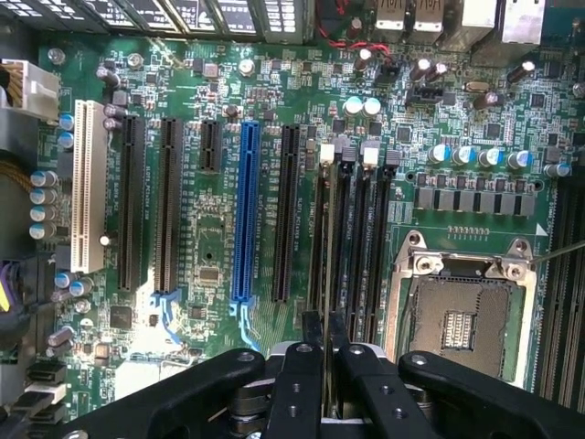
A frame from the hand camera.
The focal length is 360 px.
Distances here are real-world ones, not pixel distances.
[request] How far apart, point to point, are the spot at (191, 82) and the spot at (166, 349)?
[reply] Close to 0.143 m.
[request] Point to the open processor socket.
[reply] (457, 315)
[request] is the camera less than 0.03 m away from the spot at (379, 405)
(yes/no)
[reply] No
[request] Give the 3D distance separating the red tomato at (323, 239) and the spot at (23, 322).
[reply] I don't see the red tomato anywhere in the frame.
